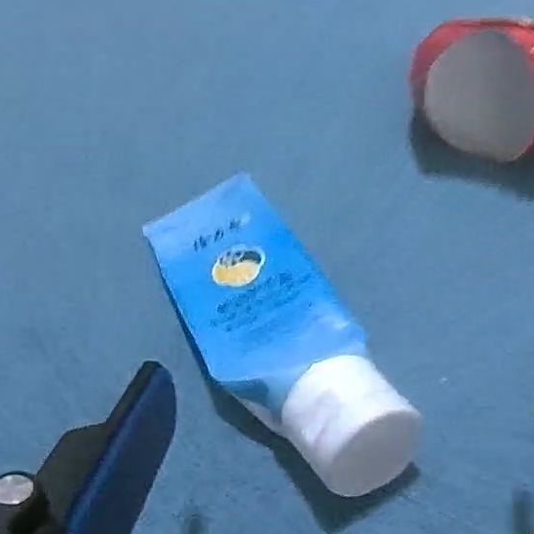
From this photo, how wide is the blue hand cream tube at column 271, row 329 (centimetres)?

Somewhere near 4.0 cm.

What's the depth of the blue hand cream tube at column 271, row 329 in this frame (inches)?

The blue hand cream tube at column 271, row 329 sits about 6.4 in away.

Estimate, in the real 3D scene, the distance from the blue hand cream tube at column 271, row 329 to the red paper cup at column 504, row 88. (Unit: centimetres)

11.8 cm

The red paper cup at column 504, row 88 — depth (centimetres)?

Depth: 20.8 cm.

